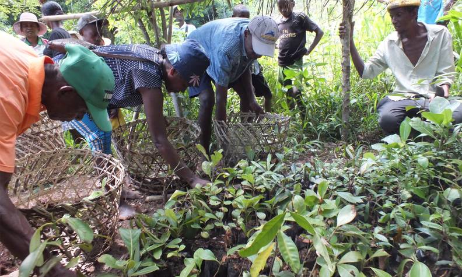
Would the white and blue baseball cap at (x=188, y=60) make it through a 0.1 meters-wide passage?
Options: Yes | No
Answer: No
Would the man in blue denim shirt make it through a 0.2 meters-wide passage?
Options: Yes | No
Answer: No
